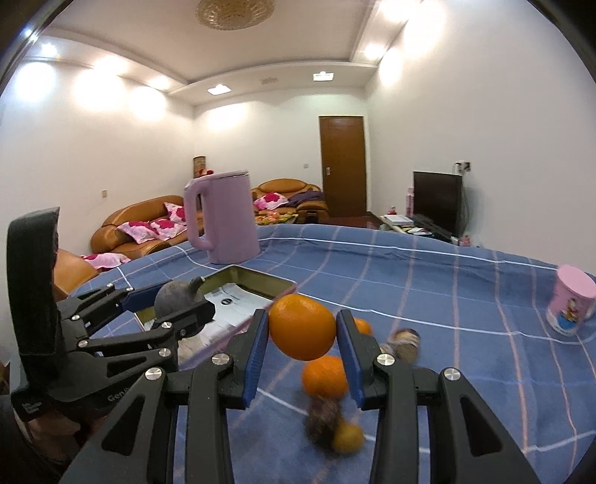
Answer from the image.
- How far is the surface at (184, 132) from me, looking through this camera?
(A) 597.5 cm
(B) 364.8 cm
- B
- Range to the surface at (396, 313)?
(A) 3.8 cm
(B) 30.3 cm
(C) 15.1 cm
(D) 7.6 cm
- B
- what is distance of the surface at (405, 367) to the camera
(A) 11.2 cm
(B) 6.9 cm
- B
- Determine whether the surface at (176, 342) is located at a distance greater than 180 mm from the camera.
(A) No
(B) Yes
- A
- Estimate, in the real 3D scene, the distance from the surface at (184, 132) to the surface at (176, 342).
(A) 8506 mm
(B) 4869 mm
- B
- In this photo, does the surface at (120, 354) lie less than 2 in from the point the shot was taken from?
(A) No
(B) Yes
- A
